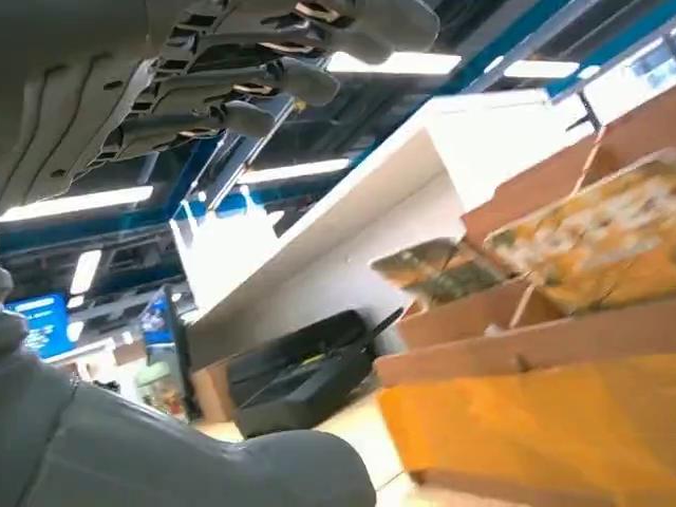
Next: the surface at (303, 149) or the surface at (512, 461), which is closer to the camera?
Weighing the surface at (303, 149) against the surface at (512, 461) for camera distance, the nearer is the surface at (512, 461).
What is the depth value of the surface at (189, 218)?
Relative to the camera, the surface at (189, 218) sits at a depth of 4.314 m.
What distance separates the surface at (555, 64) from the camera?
From the viewpoint of this photo, the surface at (555, 64) is 3.714 m away.
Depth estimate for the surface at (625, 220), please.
The distance between the camera and the surface at (625, 220) comes out to 0.107 m.
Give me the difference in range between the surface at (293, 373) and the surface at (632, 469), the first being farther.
The distance from the camera to the surface at (293, 373) exceeds that to the surface at (632, 469) by 0.473 m.
